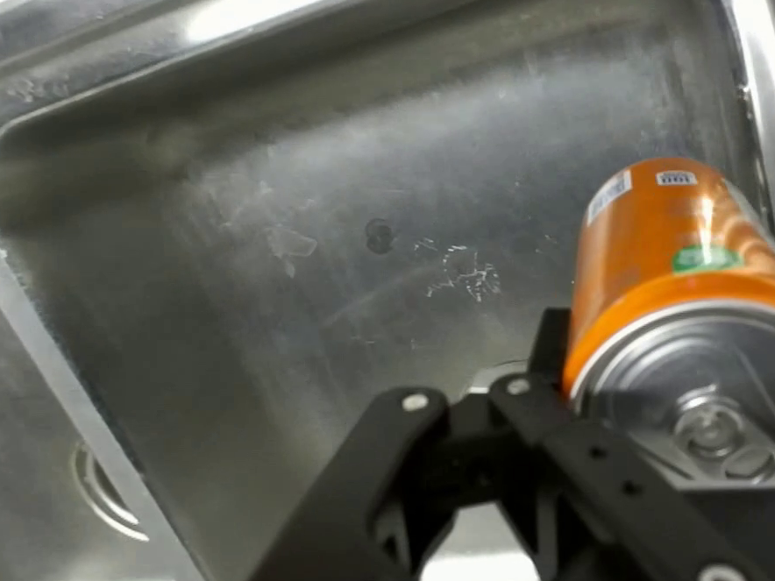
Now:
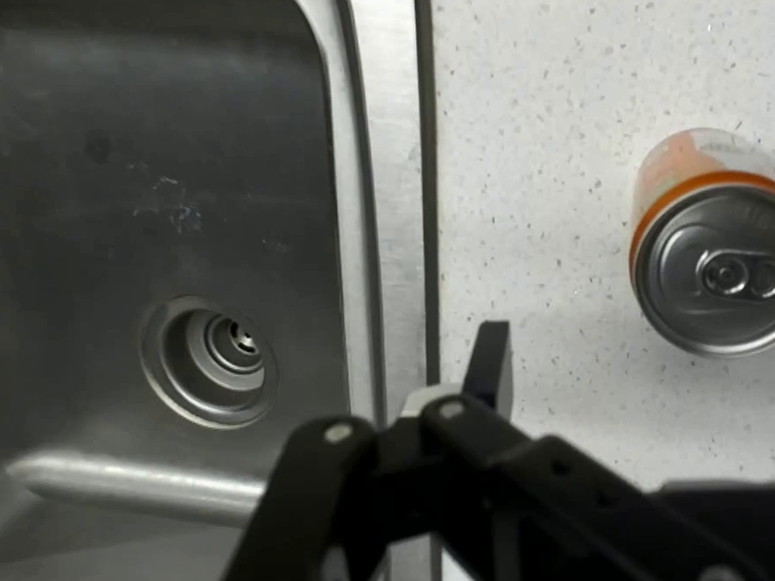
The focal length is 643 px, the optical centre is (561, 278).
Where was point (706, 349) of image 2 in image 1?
out of view
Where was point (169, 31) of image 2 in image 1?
[428, 83]
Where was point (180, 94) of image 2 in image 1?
[452, 149]
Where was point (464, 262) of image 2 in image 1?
out of view
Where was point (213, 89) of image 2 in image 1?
[486, 131]
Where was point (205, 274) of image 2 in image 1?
[514, 337]
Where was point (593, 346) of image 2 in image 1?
out of view
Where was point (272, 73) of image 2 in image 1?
[548, 88]
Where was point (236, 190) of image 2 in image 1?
[532, 235]
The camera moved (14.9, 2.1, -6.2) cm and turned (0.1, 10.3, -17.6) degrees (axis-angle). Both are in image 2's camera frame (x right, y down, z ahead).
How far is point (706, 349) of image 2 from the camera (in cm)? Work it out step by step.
Match in image 1: out of view, so can't triangulate
Depth ≈ 19.6 cm
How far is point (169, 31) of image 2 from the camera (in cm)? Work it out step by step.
Match in image 1: (428, 83)
Lens distortion: small
Corrected for the turn = (428, 83) rotated by (-0.1, -10.3, 17.6) degrees = (373, 25)
Shift in x = 373 - 169 = 204 px
Pixels from centre = 373 - 561 = -188 px
Depth = (focal length · move right - pixels from centre · move ahead) / shift = (643 · 14.9 - (-188) · (-6.2)) / 204 = (9580.7 - 1165.6) / 204 = 8415.1 / 204 = 41.3 cm
